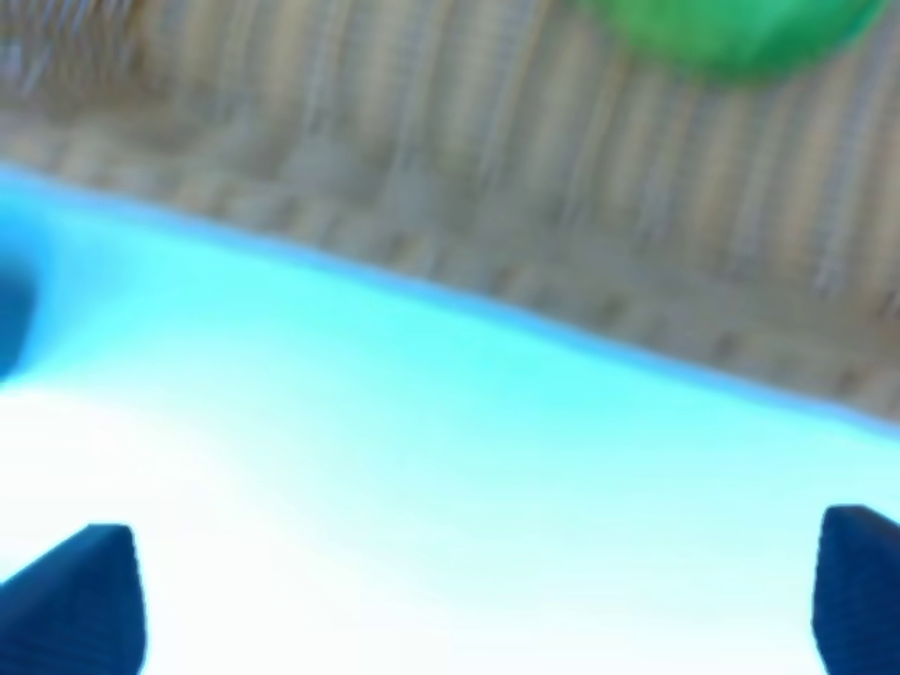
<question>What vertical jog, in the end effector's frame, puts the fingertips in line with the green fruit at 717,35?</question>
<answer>6.4 cm up.</answer>
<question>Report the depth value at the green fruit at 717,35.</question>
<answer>19.7 cm, roughly.</answer>
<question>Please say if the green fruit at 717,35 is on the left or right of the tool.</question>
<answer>The green fruit at 717,35? right.</answer>
